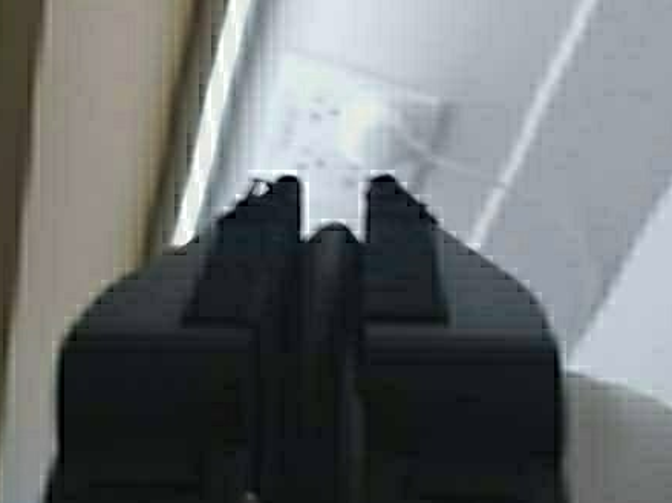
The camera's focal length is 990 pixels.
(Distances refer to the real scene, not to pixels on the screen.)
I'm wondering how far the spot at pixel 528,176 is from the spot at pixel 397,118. Looks like 9.2 centimetres.
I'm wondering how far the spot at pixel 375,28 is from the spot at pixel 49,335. Looks like 26.0 centimetres.
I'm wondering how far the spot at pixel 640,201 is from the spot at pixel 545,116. Looks like 8.3 centimetres.
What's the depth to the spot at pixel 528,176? Depth: 63.0 centimetres.
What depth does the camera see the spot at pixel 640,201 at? That's 61.9 centimetres.
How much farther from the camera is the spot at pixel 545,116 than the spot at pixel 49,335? 11.6 centimetres more distance.
